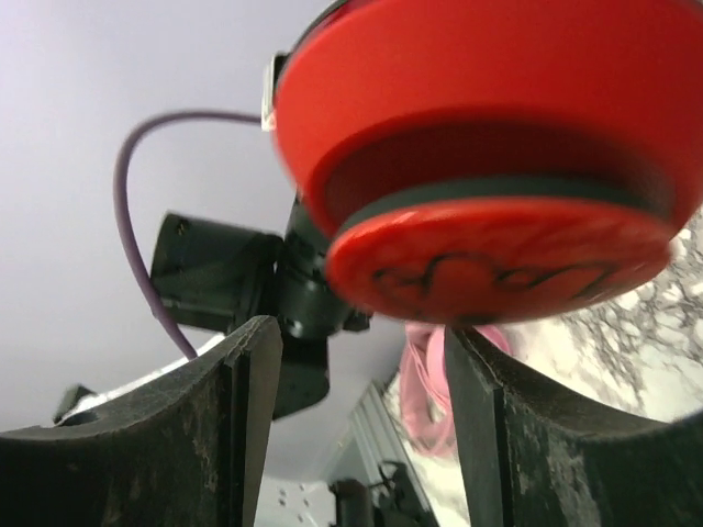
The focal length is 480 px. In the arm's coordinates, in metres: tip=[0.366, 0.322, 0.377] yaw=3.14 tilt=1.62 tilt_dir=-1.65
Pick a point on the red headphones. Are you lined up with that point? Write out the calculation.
Red headphones: at (512, 134)
Where the gripper would land, going straight down: right of the picture
Offset right in the picture ≈ 0.084 m (as if seen from straight overhead; perspective puts the point's pixel left of the landing spot)
Offset up in the picture ≈ -0.034 m
Picture right, in the arm's axes = (cos(yaw), sin(yaw)) = (cos(3.14), sin(3.14)) = (-1.000, 0.002)
Picture up, in the arm's axes = (-sin(yaw), cos(yaw)) = (-0.002, -1.000)
Move = offset right × picture right + offset up × picture up = 0.084 × (-1.000, 0.002) + (-0.034) × (-0.002, -1.000) = (-0.084, 0.034) m
Target = tip + move = (0.366, 0.322) + (-0.084, 0.034) = (0.282, 0.356) m
Length of the move = √((-0.084)² + 0.034²) = 0.091 m
Lined up (within 0.02 m)? 0.091 ≥ 0.02, so no
